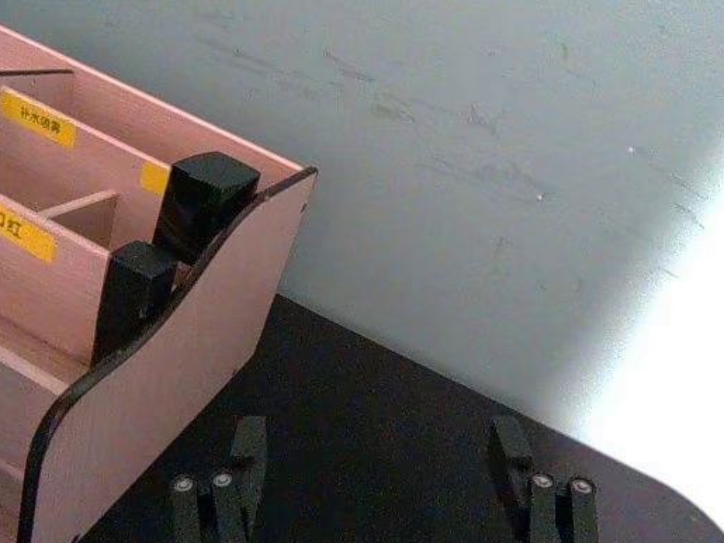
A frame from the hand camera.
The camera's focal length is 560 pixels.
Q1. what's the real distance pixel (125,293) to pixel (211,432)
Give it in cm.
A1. ~13.2 cm

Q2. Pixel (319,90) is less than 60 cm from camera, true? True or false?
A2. True

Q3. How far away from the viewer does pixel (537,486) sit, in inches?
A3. ~5.3 in

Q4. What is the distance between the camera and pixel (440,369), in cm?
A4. ~45.1 cm

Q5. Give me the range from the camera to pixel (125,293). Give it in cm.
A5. ~20.3 cm

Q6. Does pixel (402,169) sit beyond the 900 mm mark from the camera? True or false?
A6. False

